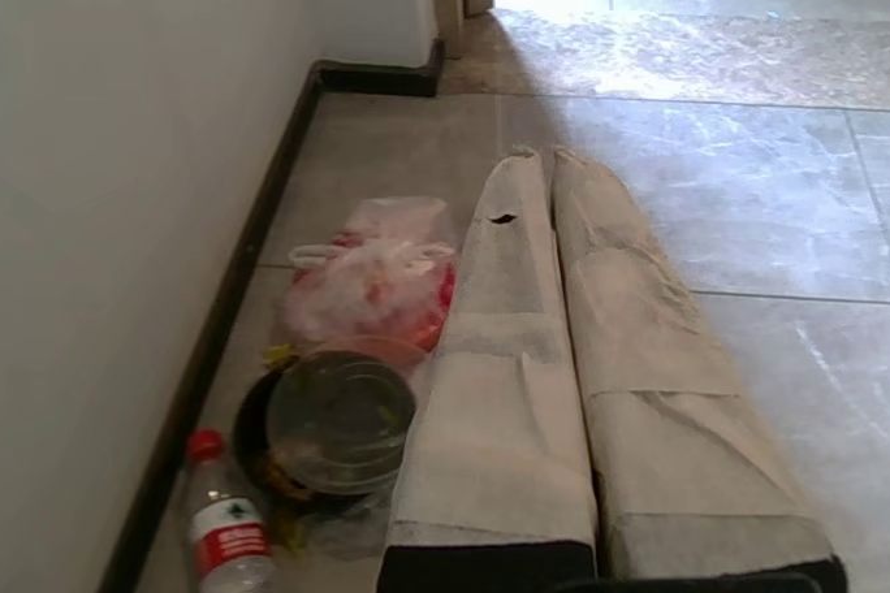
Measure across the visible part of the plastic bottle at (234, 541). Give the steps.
Physical span ~ 6.7 cm
Opposite edges: (188, 551), (265, 536)
Span in pixels = sqrt((265 - 188)**2 + (551 - 536)**2) = 78 px
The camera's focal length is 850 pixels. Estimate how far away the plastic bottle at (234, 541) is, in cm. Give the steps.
Depth = focal length * physical span / span in pixels = 850 * 6.7 / 78 = 73.0 cm
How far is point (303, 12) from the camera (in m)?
1.18
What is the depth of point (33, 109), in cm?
59.0
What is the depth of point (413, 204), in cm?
96.4
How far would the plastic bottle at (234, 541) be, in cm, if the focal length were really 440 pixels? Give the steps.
Depth = focal length * physical span / span in pixels = 440 * 6.7 / 78 = 37.8 cm
